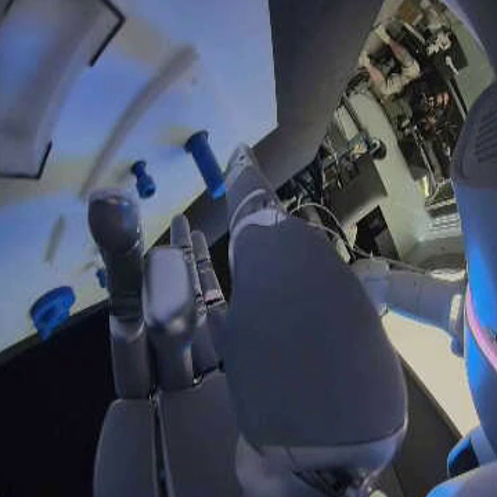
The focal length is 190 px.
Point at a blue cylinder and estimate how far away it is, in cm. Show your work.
Position in the image: (197, 146)
Opposite edges: (193, 134), (223, 194)
Size in the image = sqrt((223 - 193)^2 + (194 - 134)^2) = 67 px
Physical size ≈ 4.6 cm
Depth = focal length * physical size / size in the image = 190 * 4.6 / 67 = 13.0 cm
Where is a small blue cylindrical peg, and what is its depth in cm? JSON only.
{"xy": [144, 183], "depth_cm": 11.0}
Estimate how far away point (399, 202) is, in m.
2.340
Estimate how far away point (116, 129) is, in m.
0.078
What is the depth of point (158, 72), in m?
0.070
